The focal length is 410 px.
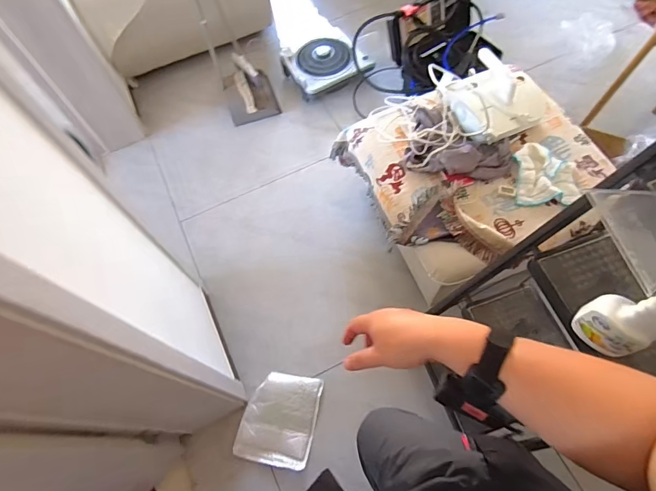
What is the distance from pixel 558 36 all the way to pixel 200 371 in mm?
2124

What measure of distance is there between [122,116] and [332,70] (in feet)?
3.083

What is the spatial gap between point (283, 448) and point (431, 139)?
3.472ft

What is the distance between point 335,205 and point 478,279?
0.733m

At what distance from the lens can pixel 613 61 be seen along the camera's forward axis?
1981 mm

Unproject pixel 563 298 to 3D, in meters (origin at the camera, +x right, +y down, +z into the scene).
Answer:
(0.467, 0.106, 0.835)

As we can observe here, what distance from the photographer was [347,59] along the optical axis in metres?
1.880

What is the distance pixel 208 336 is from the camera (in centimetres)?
129.5

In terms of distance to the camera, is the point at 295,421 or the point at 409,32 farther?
the point at 409,32

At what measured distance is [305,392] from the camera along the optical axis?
4.442ft

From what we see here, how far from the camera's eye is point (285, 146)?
190.1 cm

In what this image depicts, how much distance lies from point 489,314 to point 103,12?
1.797 meters

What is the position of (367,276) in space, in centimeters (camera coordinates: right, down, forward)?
(14.9, 11.5, 155.9)

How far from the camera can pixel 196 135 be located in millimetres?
1865

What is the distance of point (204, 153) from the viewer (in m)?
1.875

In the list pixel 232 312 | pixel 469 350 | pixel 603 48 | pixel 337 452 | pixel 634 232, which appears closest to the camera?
pixel 469 350

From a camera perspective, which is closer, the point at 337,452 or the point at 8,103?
the point at 8,103

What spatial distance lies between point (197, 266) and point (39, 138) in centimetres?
90.9

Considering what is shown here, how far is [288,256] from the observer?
64.10 inches

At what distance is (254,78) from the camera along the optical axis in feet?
6.169

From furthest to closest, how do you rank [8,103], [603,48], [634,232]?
[603,48], [634,232], [8,103]

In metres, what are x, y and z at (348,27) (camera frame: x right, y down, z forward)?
(0.113, -1.233, 2.329)

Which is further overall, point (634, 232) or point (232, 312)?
point (232, 312)
